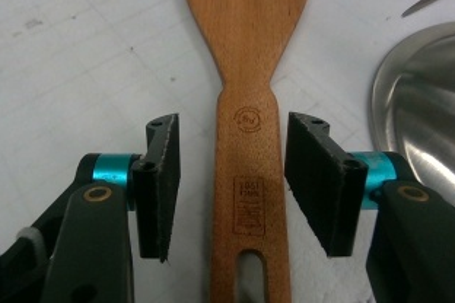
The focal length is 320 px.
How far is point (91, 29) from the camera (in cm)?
16.3
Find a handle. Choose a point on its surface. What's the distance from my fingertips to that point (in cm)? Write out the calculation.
Where the fingertips would meet: pixel (226, 146), depth ≈ 11.2 cm
Handle: pixel (245, 194), depth ≈ 10.8 cm
Forward = object depth - fingertip depth = 10.8 - 11.2 = -0.4 cm
Right of the fingertips ≈ 0.6 cm
Down from the fingertips ≈ 1.6 cm
Distance = sqrt(forward^2 + right^2 + down^2) = sqrt((-0.4)^2 + 0.6^2 + 1.6^2) = 1.8 cm
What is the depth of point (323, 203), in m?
0.076
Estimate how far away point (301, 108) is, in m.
0.139
